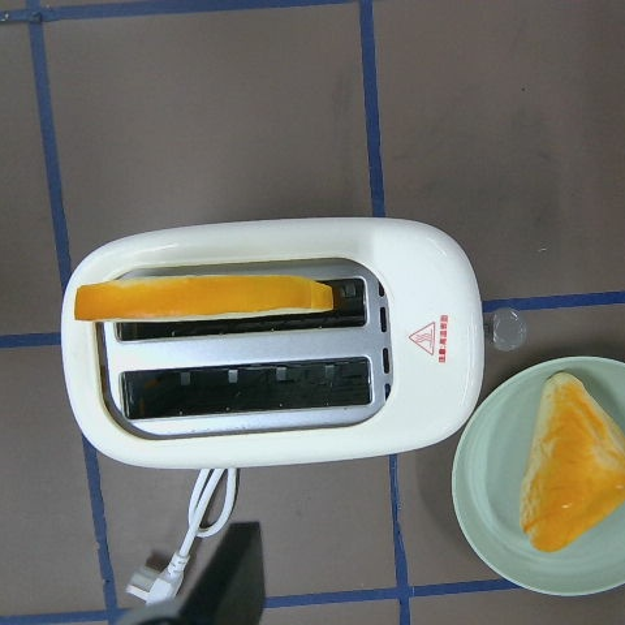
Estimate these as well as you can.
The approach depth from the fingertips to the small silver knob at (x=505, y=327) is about 7.2 inches.
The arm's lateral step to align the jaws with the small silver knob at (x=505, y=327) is 1.9 inches to the right.
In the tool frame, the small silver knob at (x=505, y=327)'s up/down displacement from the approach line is 1.3 inches up.
